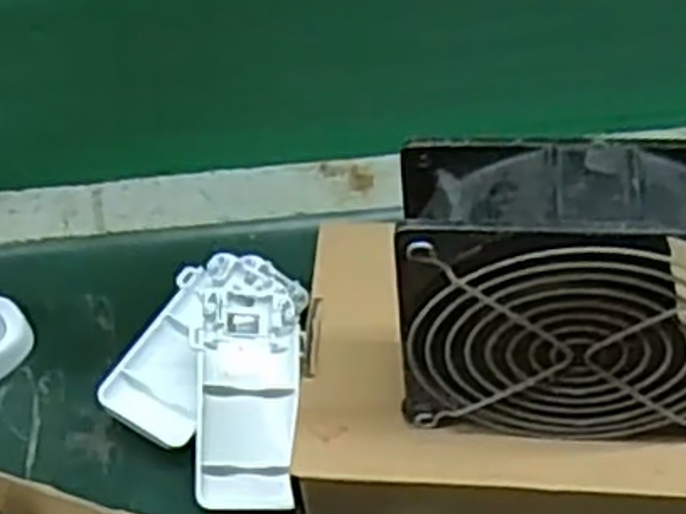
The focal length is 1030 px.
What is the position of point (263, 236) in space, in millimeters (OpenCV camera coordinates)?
(-40, -10, 522)

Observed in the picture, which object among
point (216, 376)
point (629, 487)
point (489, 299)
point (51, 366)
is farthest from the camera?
point (51, 366)

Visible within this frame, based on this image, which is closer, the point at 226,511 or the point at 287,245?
the point at 226,511

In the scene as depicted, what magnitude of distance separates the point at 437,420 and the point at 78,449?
16.8 cm

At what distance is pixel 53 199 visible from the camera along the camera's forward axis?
1.782 feet

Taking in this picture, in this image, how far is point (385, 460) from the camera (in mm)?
395

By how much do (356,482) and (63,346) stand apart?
17.6cm

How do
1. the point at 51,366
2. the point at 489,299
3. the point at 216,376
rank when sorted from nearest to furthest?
1. the point at 489,299
2. the point at 216,376
3. the point at 51,366

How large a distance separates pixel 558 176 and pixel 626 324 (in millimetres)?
55

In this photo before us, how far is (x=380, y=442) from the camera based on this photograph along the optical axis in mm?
397

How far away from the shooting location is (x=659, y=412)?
36.9 centimetres

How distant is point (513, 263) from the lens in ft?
1.038

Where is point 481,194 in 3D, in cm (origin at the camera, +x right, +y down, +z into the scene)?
(4.4, -2.0, 33.1)

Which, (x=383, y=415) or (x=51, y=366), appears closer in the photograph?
(x=383, y=415)

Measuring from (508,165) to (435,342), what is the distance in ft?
0.213

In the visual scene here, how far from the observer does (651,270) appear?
31.1cm

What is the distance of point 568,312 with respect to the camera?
1.088 ft

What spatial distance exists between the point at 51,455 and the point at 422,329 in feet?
0.664

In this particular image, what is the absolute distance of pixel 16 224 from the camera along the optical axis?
0.531 m

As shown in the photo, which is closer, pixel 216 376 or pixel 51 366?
pixel 216 376

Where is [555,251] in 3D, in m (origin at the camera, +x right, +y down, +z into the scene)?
(0.064, -0.001, 0.311)

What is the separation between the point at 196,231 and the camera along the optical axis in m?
0.529

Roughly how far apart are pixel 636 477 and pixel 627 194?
13.2 centimetres
